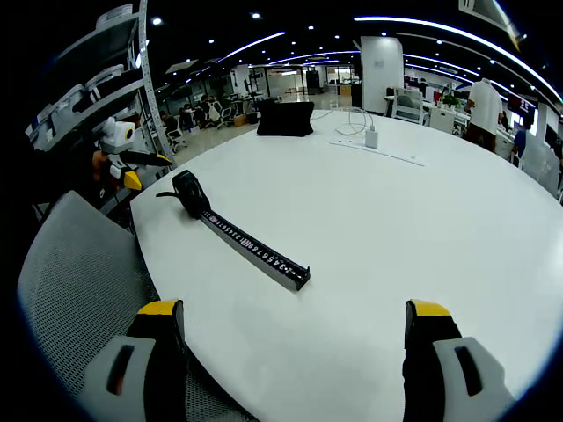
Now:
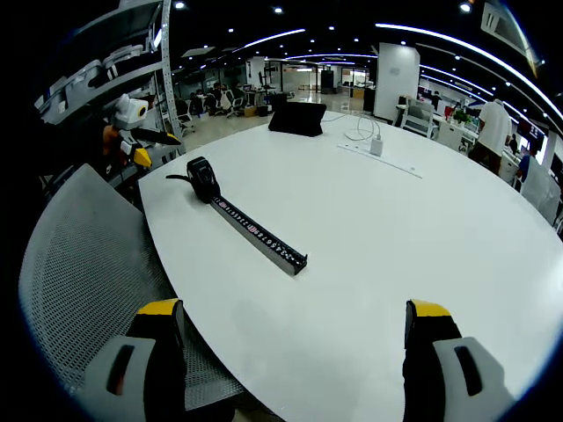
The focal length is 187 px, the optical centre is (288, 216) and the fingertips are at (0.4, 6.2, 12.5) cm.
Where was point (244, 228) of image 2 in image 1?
[237, 242]
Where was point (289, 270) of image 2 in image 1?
[291, 286]
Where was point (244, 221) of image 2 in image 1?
[237, 235]
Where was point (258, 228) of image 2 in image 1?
[251, 241]
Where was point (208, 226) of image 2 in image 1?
[200, 242]
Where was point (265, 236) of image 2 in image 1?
[260, 250]
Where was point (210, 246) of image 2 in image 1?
[203, 265]
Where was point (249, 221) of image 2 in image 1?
[242, 235]
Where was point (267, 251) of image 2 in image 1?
[265, 266]
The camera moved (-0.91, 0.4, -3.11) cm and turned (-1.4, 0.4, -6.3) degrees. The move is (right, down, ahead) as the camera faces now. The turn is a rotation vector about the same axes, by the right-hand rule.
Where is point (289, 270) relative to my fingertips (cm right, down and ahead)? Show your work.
Match in image 1: (291, 286)
Lens distortion: too large to triangulate
Estimated depth ≈ 24.4 cm
Right of the camera ≈ 0.1 cm
Down from the camera ≈ 7.2 cm
From the fingertips = (right, down, depth) - fingertips = (0.1, 7.2, 24.4) - (0.4, 6.2, 12.5) = (-0.3, 1.0, 11.9) cm
Is that point where the fingertips would close? no
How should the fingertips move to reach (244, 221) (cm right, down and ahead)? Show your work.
Match in image 1: (237, 235)
Lens distortion: too large to triangulate
Estimated depth ≈ 30.5 cm
Right of the camera = (x - centre x) * depth / focal length = (244 - 288) * 30.5 / 187 = -7.2 cm
Down from the camera = (y - centre y) * depth / focal length = (221 - 216) * 30.5 / 187 = 0.8 cm
From the fingertips = (right, down, depth) - fingertips = (-7.2, 0.8, 30.5) - (0.4, 6.2, 12.5) = (-7.6, -5.4, 18.0) cm
Is that point where the fingertips would close? no
